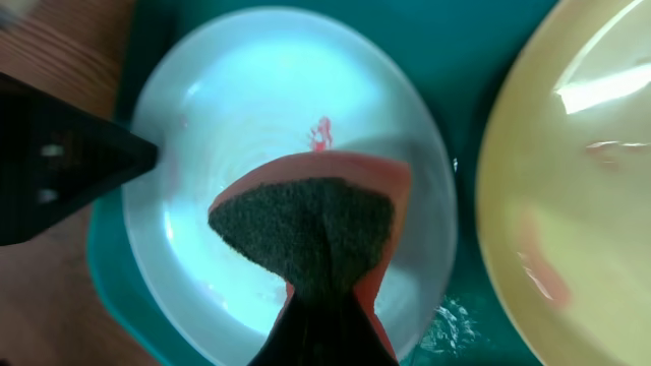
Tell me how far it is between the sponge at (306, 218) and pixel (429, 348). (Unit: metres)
0.110 metres

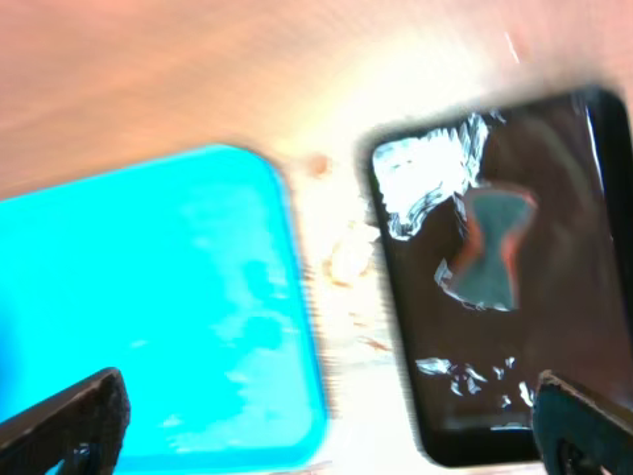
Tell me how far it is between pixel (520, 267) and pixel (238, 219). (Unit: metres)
0.251 metres

